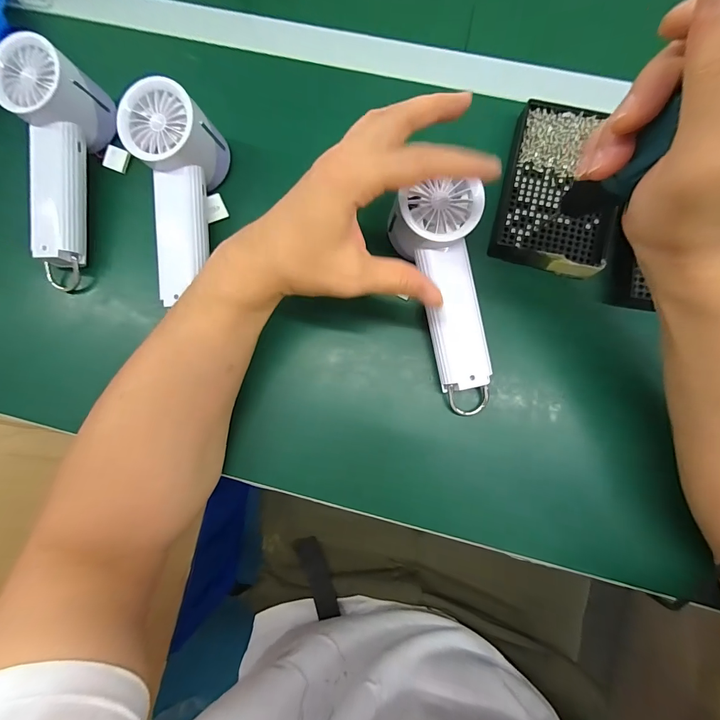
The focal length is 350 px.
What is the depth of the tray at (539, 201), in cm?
30.1
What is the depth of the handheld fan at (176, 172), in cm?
30.1
